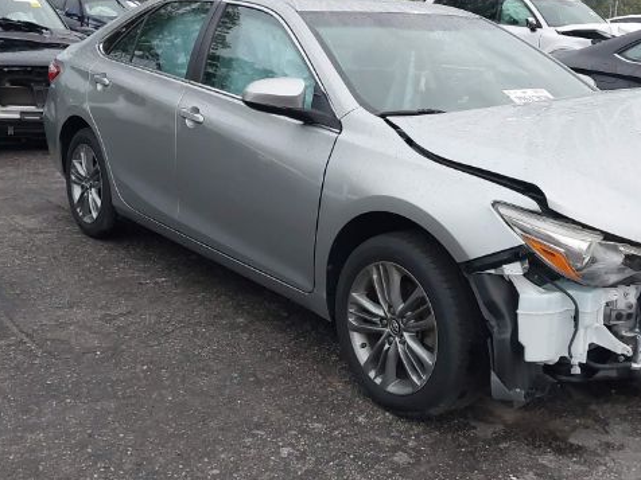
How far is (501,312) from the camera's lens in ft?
10.1

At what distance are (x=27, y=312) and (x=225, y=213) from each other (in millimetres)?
1213

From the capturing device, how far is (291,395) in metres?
3.79

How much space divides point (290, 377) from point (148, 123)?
1788 mm

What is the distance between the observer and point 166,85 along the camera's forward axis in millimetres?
4874

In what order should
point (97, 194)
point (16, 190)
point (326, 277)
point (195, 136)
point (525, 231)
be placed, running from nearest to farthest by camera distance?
point (525, 231), point (326, 277), point (195, 136), point (97, 194), point (16, 190)

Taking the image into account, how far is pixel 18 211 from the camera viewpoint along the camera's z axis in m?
6.60

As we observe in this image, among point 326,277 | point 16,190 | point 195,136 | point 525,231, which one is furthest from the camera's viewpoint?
point 16,190

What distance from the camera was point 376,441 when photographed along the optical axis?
3.42 metres

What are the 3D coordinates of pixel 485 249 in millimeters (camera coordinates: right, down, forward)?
(580, 33, 3103)

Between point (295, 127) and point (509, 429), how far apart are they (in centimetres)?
160

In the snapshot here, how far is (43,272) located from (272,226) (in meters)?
1.87

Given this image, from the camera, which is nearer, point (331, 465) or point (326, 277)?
point (331, 465)

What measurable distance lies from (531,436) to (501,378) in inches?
19.2

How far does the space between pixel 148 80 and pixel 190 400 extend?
6.93 ft

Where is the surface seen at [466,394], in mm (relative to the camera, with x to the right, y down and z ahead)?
(558, 591, 3386)

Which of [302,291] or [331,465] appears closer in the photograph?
[331,465]

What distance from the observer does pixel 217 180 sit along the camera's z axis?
441 cm

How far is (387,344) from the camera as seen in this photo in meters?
3.59

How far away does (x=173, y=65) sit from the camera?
4.93m

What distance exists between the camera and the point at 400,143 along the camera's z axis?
354 cm

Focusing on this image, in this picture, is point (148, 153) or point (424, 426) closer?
point (424, 426)

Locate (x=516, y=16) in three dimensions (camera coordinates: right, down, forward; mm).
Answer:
(3392, -3872, 15178)
